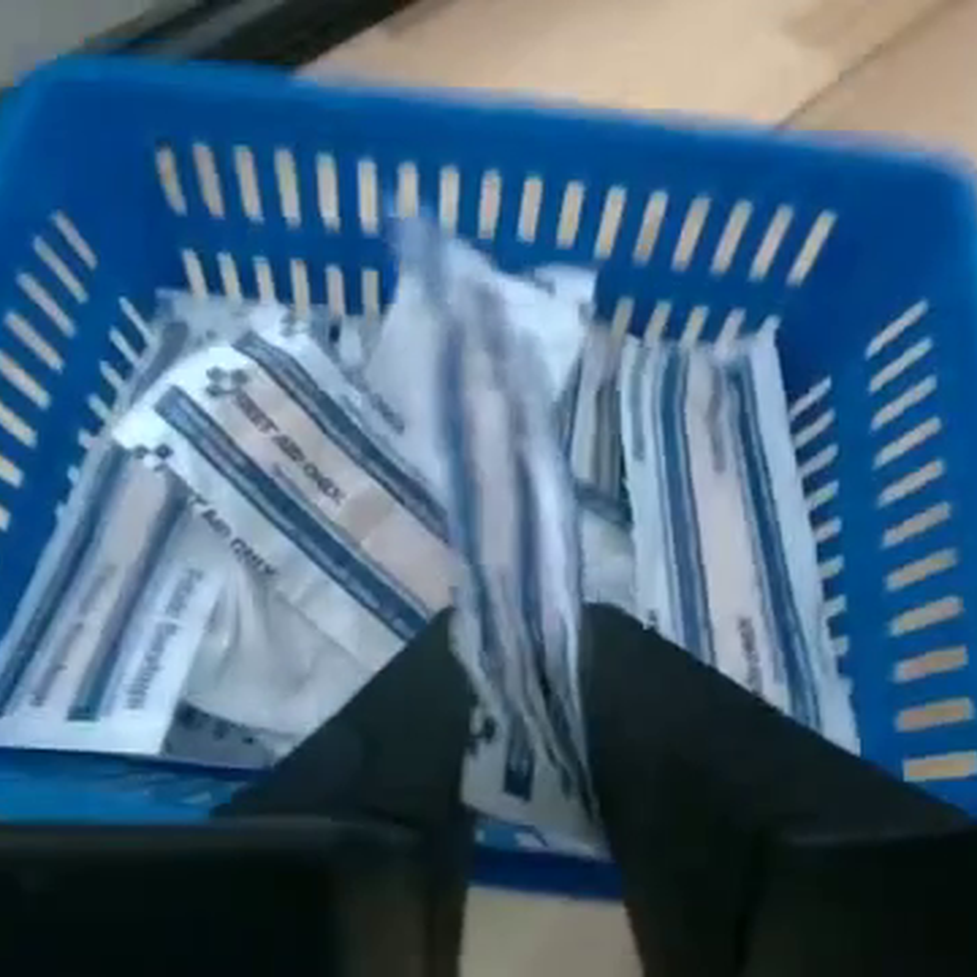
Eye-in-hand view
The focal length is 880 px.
Prompt: To keep a napkin apart from the blue basket @ (166,177), which side of the photo, right or left, should it be placed on? Return JSON.
Response: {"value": "right"}

Prompt: Suppose a robot must pull the blue basket @ (166,177), not push it, so it lines up with the image centre. Which side of the blue basket @ (166,177) should the gripper hold, left or right? Return JSON.
Response: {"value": "right"}

